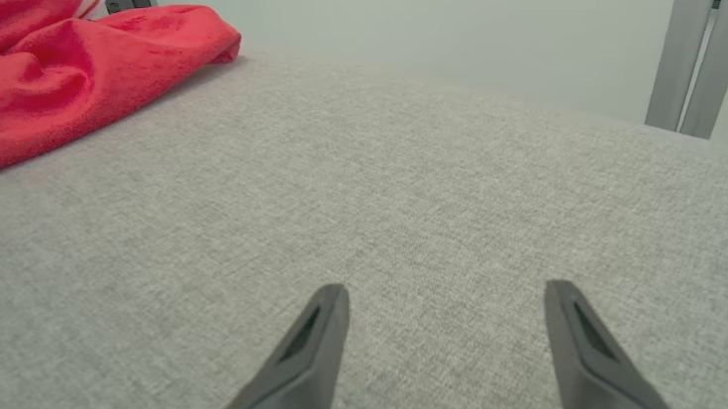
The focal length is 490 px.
Measured in 3D, the distance from the spot at pixel [298, 140] to the spot at pixel [723, 87] is 48.1 centimeters.
Measured from the camera, the spot at pixel [459, 19] is 66.4 centimeters away.
The distance from the spot at pixel [371, 12] to the spot at pixel [300, 203] is 63.2 centimeters.
Along the camera's viewing axis, the spot at pixel [371, 12] is 75.9 centimeters out.
The distance between the lens and the spot at pixel [553, 386] is 10.9 centimeters.
